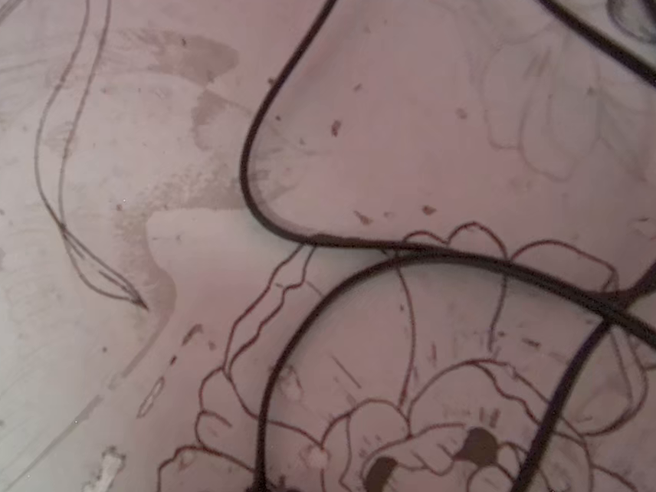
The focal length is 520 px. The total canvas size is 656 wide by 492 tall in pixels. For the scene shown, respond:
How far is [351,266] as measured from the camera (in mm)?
100

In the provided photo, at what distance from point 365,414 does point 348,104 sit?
0.055 metres

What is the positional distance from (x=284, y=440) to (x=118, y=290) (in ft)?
0.137

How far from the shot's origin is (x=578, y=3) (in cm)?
10.4

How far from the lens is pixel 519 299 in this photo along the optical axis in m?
0.102

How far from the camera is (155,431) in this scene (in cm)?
9.7

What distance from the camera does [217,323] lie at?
0.322ft

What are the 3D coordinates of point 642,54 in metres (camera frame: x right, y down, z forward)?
(0.057, -0.034, 0.104)

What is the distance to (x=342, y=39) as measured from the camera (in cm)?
10.1

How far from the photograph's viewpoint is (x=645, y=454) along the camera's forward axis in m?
0.103

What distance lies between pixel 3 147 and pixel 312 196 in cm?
6.3

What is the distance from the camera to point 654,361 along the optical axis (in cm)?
10.4

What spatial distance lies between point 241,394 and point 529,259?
0.193 feet

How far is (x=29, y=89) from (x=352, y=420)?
8.8cm

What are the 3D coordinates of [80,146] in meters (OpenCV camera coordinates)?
(-0.049, -0.018, 0.097)

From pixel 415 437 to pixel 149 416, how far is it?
50 mm

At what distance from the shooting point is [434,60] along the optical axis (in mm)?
102

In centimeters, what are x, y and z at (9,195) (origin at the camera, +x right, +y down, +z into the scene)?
(-6.4, -1.0, 9.6)
